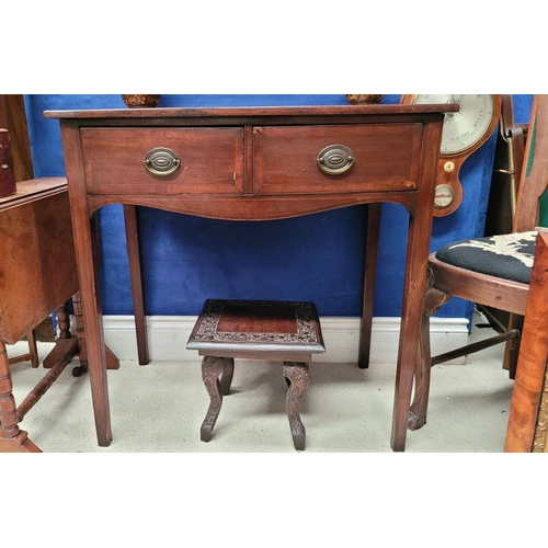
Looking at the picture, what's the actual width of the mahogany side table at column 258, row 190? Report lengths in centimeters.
78

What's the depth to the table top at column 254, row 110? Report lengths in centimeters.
144

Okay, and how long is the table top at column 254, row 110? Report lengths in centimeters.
85

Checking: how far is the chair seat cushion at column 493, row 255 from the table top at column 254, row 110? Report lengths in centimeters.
62

